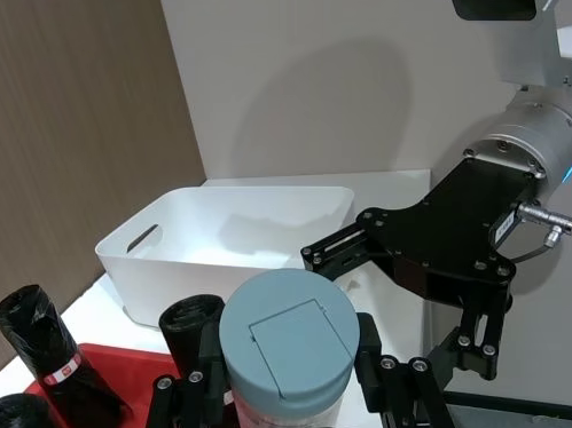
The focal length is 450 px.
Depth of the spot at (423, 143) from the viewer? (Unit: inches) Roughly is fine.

34 inches

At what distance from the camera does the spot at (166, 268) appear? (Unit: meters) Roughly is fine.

0.50 meters

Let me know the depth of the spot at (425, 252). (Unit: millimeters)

232 millimeters

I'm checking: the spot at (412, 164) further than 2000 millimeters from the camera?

No

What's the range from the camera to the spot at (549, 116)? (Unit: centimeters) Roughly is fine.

28 centimeters

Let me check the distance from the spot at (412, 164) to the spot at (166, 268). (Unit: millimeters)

561 millimeters

